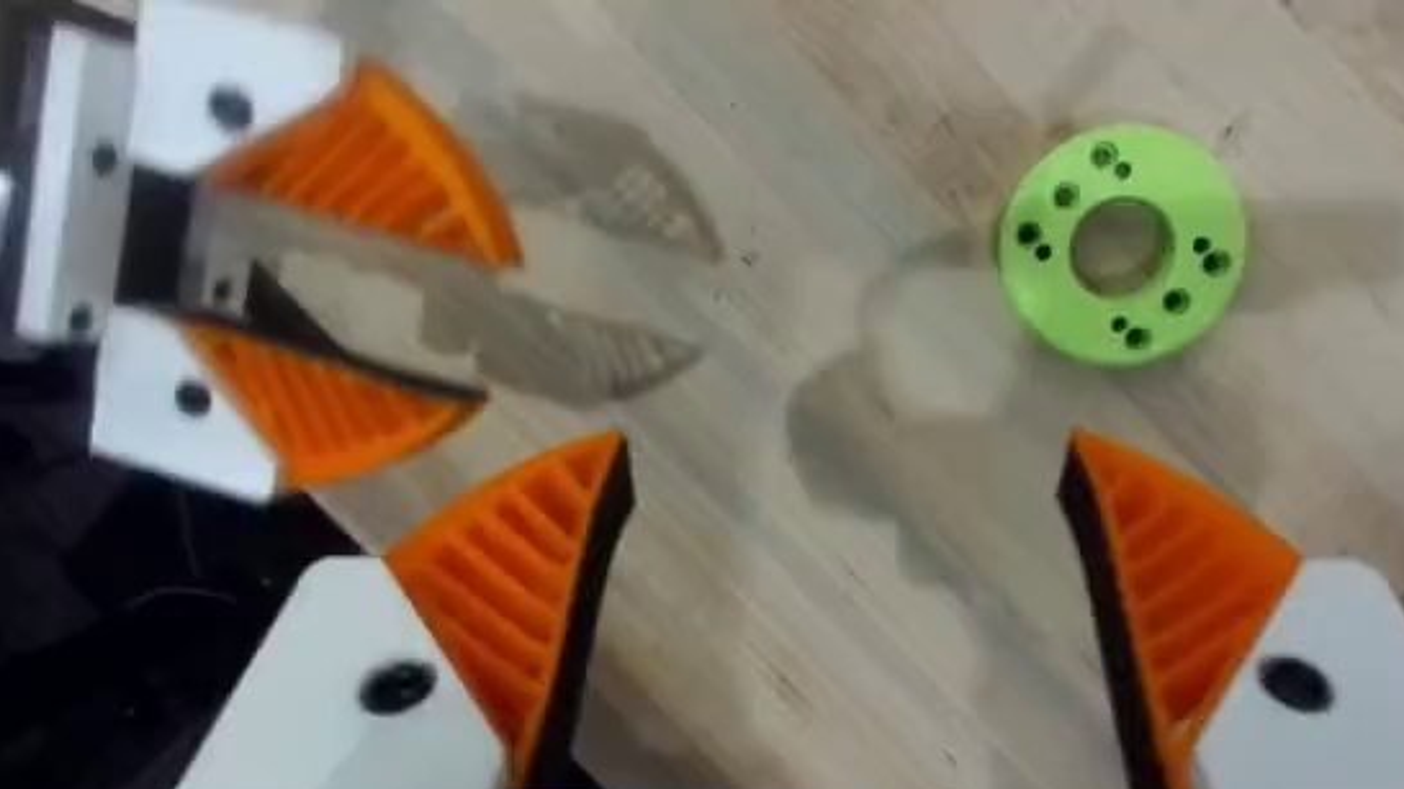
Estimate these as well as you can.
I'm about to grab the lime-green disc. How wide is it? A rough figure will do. About 0.09 m.
